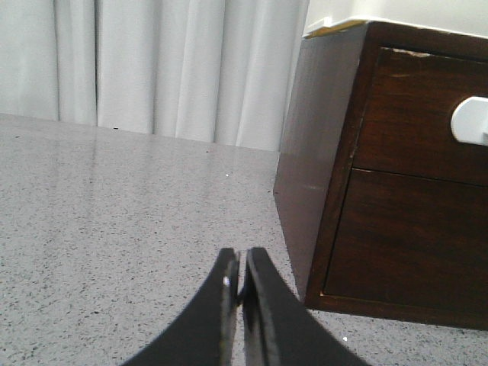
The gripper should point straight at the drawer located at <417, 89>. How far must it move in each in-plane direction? right: 112mm; up: 34mm
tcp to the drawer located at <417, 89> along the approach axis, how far around 143mm
